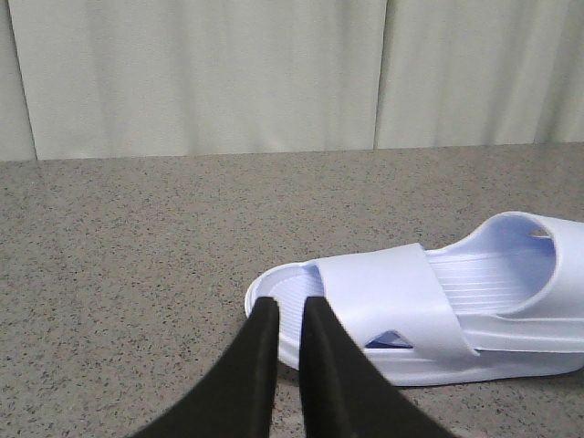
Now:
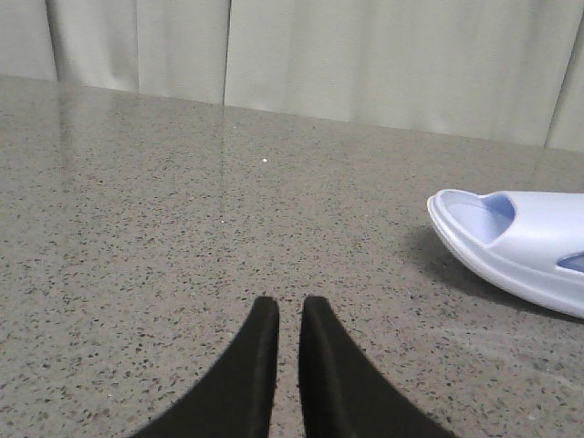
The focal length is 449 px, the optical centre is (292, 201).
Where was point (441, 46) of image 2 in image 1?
[261, 69]
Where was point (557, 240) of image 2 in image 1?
[360, 329]
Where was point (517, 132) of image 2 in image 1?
[348, 139]
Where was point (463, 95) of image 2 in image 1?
[292, 112]
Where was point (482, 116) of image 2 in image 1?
[314, 129]
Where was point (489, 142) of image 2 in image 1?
[325, 154]
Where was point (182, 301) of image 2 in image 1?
out of view
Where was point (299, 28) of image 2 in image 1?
[105, 67]
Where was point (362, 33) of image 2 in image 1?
[177, 64]
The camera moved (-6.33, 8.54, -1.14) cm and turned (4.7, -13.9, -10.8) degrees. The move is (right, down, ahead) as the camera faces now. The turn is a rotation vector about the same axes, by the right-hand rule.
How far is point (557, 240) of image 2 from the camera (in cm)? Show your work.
Same point in image 1: (360, 329)
Lens distortion: small
Without the rotation = (360, 329) rotated by (-4.7, 13.9, 10.8) degrees = (449, 402)
Parallax in y = 402 - 240 = 162 px
Pixels from centre = 402 - 201 = 201 px
Depth = (focal length · move down - pixels from centre · move ahead) / parallax = (449 · 8.54 - 201 · (-1.14)) / 162 = (3834.46 - (-229.14)) / 162 = 4063.6 / 162 = 25.1 cm
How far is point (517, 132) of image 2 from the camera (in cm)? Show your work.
Same point in image 1: (348, 139)
Lens distortion: small
Without the rotation = (348, 139) rotated by (-4.7, 13.9, 10.8) degrees = (471, 196)
Parallax in y = 196 - 132 = 64 px
Pixels from centre = 196 - 201 = -5 px
Depth = (focal length · move down - pixels from centre · move ahead) / parallax = (449 · 8.54 - (-5) · (-1.14)) / 64 = (3834.46 - 5.7) / 64 = 3828.76 / 64 = 59.8 cm
